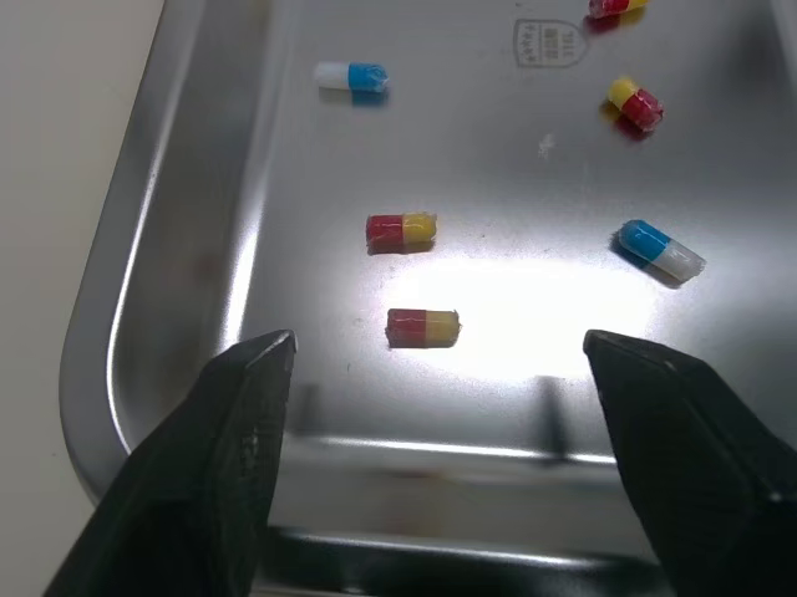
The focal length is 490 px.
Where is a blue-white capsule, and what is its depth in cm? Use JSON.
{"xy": [645, 241], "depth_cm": 12.5}
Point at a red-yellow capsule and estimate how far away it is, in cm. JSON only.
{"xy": [414, 328], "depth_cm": 12.6}
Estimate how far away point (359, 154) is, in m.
0.148
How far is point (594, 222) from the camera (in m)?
0.136
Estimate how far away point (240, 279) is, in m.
0.135
